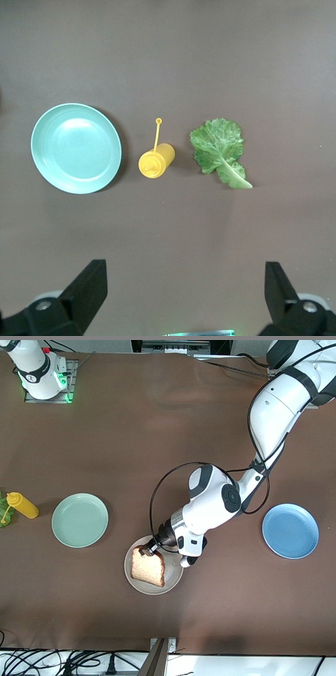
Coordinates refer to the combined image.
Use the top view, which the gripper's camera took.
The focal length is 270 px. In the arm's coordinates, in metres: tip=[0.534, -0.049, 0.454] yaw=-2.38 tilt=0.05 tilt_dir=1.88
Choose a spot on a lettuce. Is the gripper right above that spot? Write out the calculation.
Lettuce: at (220, 149)
Going straight down, the gripper lands at: (203, 163)
Error right in the picture ≈ 0.036 m
Error up in the picture ≈ 0.031 m
Picture right, in the arm's axes = (cos(yaw), sin(yaw)) = (cos(-2.38), sin(-2.38)) = (-0.724, -0.690)
Picture up, in the arm's axes = (-sin(yaw), cos(yaw)) = (0.690, -0.724)
Move = error right × picture right + error up × picture up = 0.036 × (-0.724, -0.690) + 0.031 × (0.690, -0.724) = (-0.005, -0.047) m
Goal = tip + move = (0.534, -0.049) + (-0.005, -0.047) = (0.529, -0.096) m
Distance to move = √((-0.005)² + (-0.047)²) = 0.047 m
Lined up (within 0.02 m)? 0.047 ≥ 0.02, so no
